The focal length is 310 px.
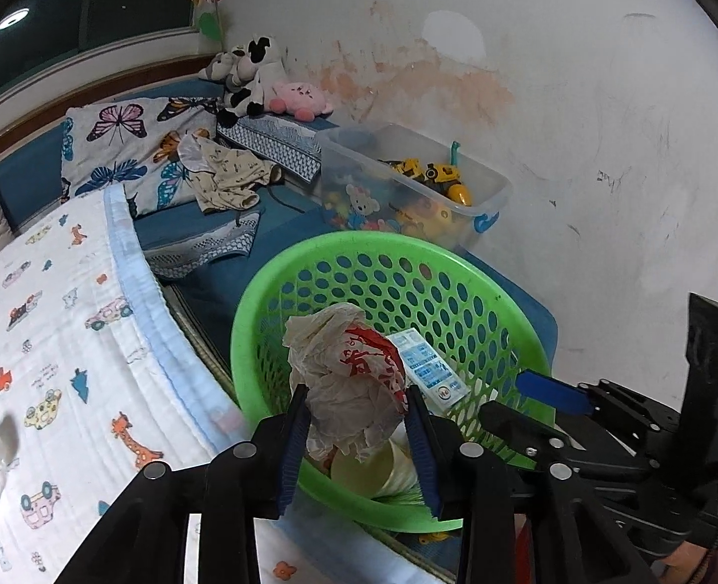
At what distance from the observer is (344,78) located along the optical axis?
0.86m

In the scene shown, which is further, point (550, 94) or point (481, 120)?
point (481, 120)

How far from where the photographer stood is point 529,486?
62mm

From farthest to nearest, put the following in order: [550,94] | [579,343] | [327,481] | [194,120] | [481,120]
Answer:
[194,120] → [579,343] → [481,120] → [550,94] → [327,481]

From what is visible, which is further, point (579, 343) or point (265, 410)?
point (579, 343)

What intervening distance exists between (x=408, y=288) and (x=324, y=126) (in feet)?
2.65

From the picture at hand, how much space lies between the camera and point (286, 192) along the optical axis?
36.68 inches

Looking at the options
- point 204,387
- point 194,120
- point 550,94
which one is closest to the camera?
point 204,387

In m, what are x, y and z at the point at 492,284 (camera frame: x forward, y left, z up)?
(0.304, -0.140, 0.010)

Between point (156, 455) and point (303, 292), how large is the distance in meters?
0.19

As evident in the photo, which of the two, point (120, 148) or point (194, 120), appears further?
point (194, 120)

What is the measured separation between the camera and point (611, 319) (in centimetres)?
64.9

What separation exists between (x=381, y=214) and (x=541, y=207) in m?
0.43

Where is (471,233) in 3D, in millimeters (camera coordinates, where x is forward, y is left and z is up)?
(650, -251, 133)

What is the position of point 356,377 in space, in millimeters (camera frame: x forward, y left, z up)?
(105, 1, -30)

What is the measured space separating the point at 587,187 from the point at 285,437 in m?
0.82

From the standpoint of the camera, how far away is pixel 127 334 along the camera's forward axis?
0.19 meters

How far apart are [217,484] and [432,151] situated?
89.5 cm

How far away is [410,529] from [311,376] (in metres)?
0.11

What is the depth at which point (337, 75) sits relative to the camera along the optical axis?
86.4cm

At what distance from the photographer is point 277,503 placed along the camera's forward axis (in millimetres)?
60

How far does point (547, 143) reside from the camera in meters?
0.59

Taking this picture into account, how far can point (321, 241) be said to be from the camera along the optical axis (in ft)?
0.91
